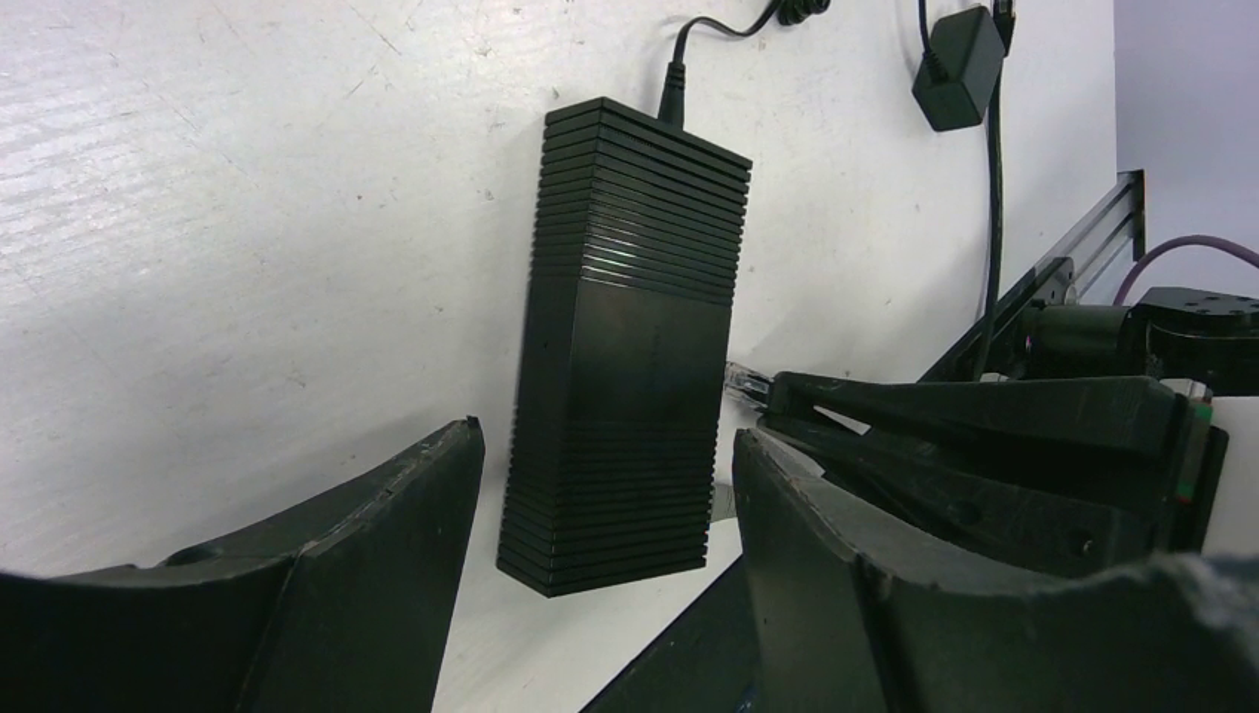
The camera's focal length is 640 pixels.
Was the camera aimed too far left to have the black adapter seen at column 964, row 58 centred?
yes

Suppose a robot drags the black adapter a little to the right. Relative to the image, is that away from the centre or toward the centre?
away from the centre

